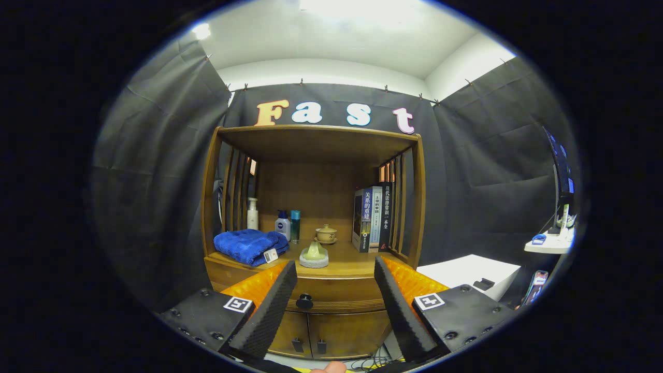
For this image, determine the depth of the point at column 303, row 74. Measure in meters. About 1.771 m.
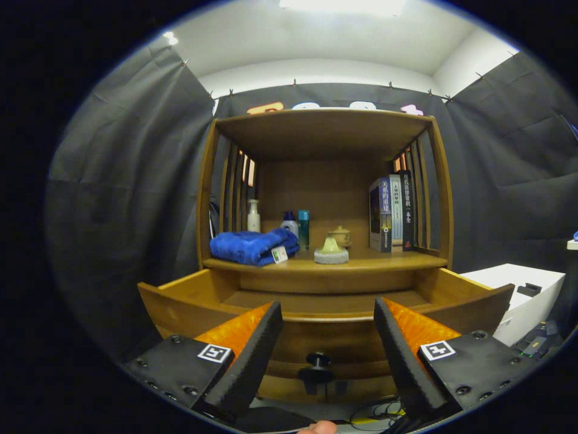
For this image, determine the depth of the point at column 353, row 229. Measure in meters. About 0.721 m.
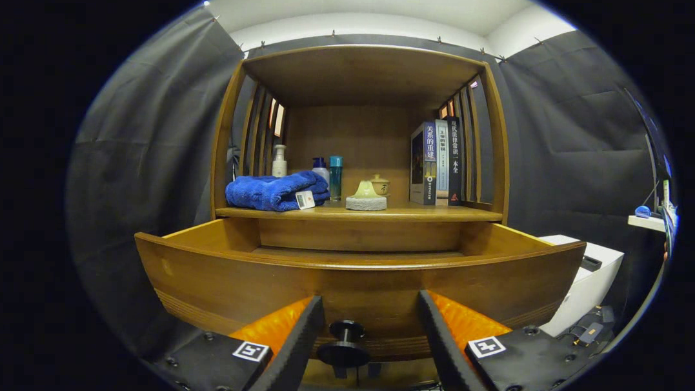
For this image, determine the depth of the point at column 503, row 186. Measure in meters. About 0.320 m.
